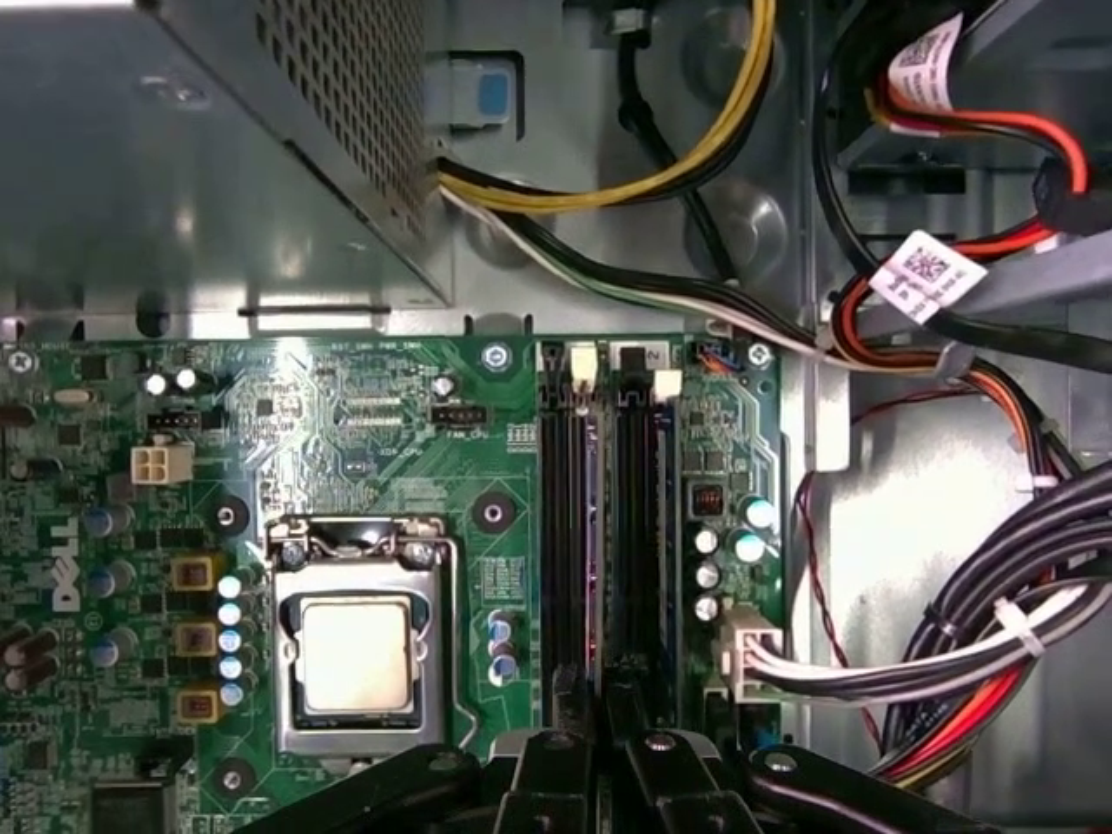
Compared with the spot now at the image centre, does the silver square processor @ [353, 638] slip out of the picture earlier or later when the camera turns left?
a. later
b. earlier
Answer:
a
If this photo were printed across a two-page spread, which page would the silver square processor be on, left or right?
a. left
b. right
Answer:
a
